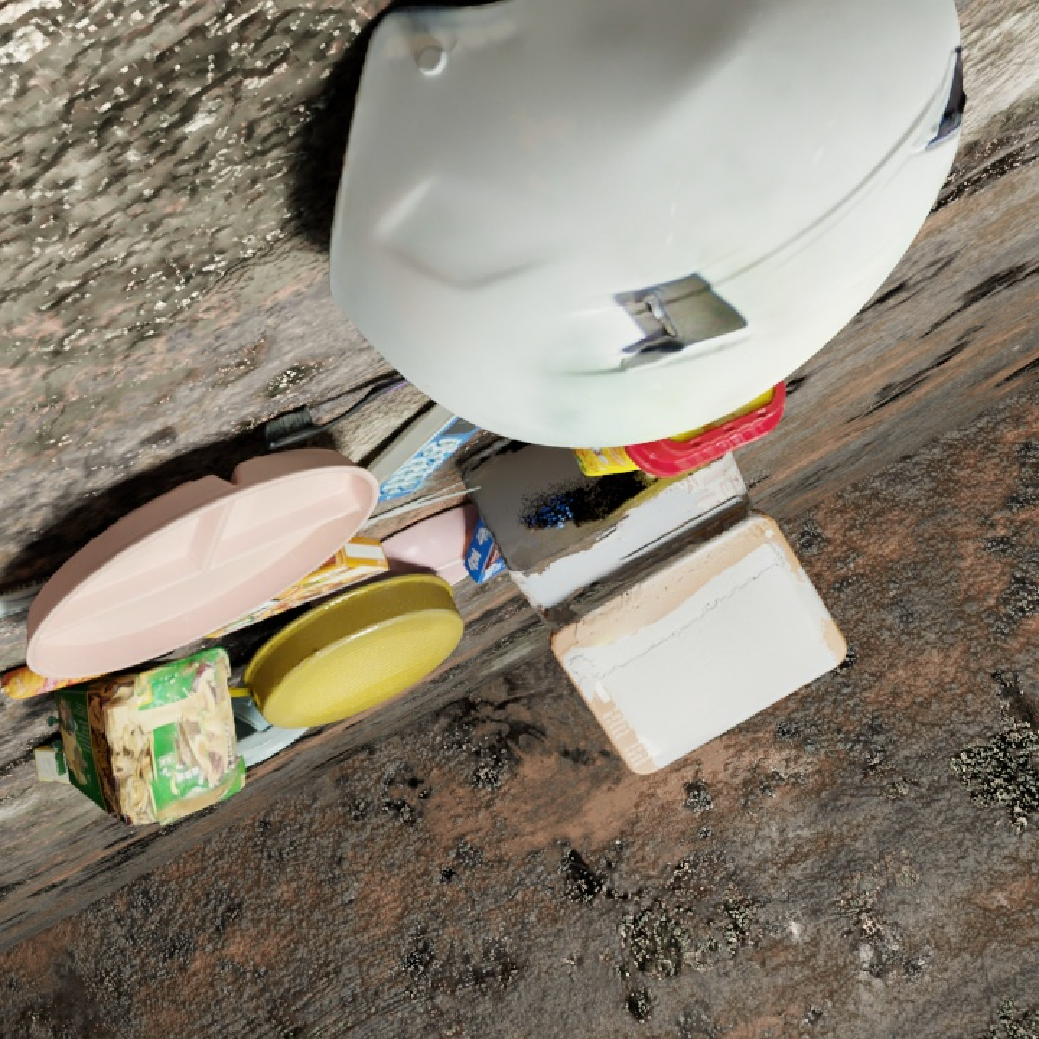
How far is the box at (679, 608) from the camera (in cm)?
94.4
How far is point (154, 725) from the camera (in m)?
0.97
